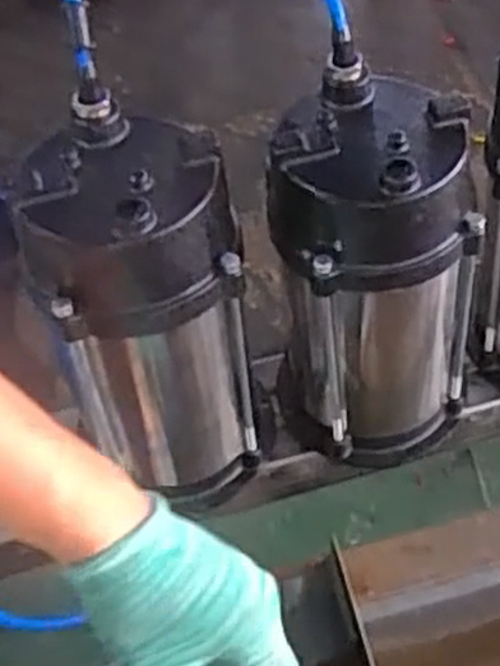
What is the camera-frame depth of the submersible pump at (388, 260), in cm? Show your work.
Opposite edges: (362, 58), (362, 464)
True span across the view ≈ 27.3 cm
Apparent span = 464 - 58 = 406 px
Focal length ≈ 920 px
Depth = focal length * true span / apparent span = 920 * 27.3 / 406 = 61.9 cm
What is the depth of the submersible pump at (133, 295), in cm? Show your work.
Opposite edges: (91, 82), (194, 510)
True span across the view ≈ 28.2 cm
Apparent span = sqrt((194 - 91)^2 + (510 - 82)^2) = 440 px
Depth = focal length * true span / apparent span = 920 * 28.2 / 440 = 59.0 cm
